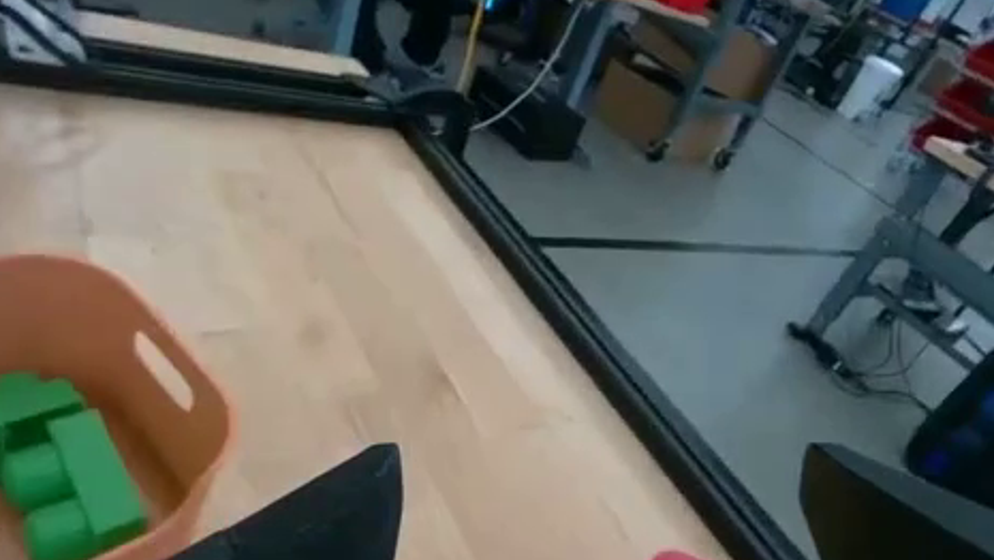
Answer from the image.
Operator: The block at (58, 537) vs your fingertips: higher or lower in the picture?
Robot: The block at (58, 537) is lower in the picture.
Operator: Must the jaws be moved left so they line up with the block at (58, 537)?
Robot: Yes.
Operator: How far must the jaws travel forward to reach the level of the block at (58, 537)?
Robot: Close to 4.8 inches.
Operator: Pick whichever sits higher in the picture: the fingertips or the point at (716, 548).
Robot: The fingertips are higher in the picture.
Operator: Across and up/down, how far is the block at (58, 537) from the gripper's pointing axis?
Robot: Move the gripper 7.5 inches left and 4.0 inches down.
